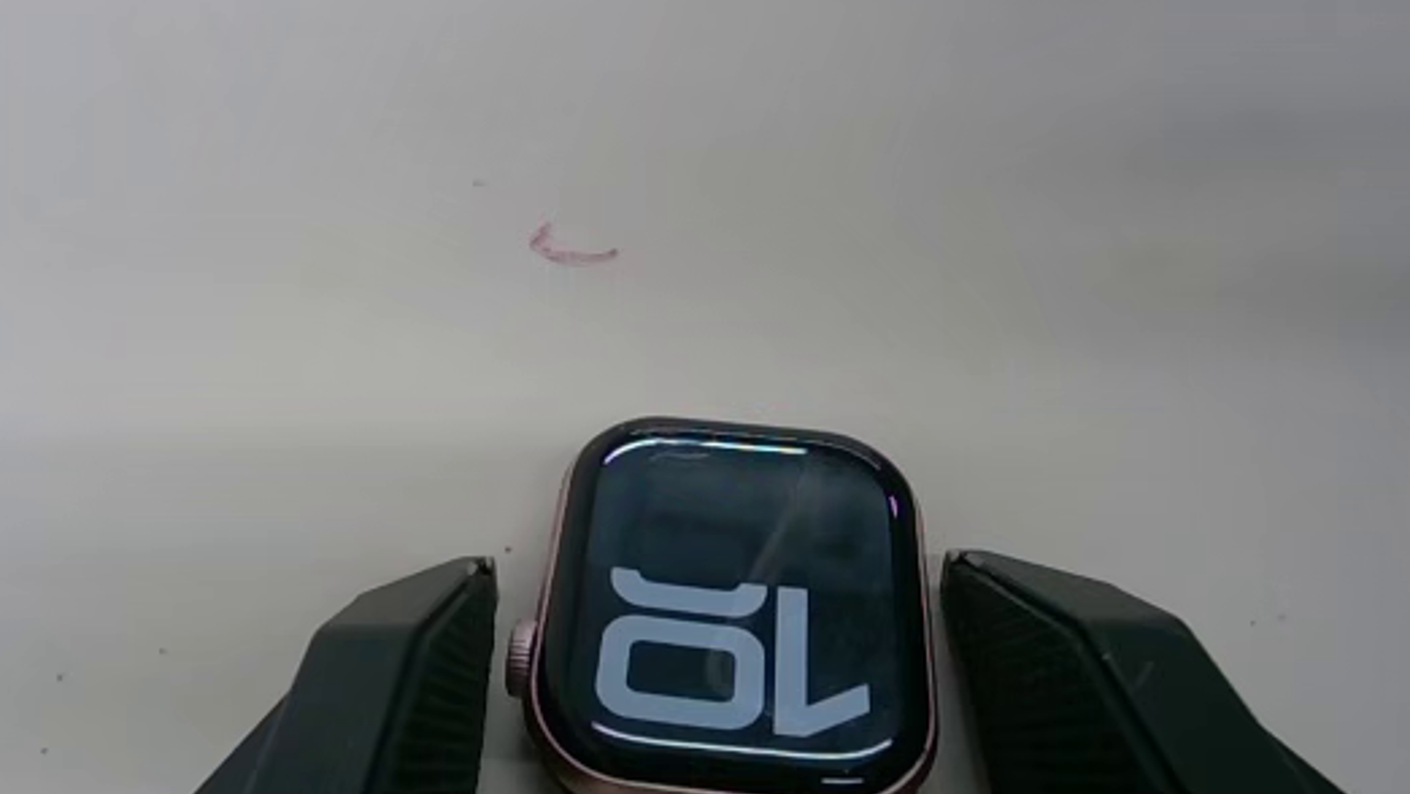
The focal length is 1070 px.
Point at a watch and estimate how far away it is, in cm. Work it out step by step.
Location: (719, 671)
Opposite edges: (555, 777), (925, 777)
Span in the image = 925 − 555 = 370 px
Real span ≈ 3.0 cm
Depth = focal length × real span / span in the image = 1070 × 3.0 / 370 = 8.7 cm
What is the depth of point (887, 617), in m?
0.092
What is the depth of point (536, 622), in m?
0.096
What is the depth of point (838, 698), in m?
0.089
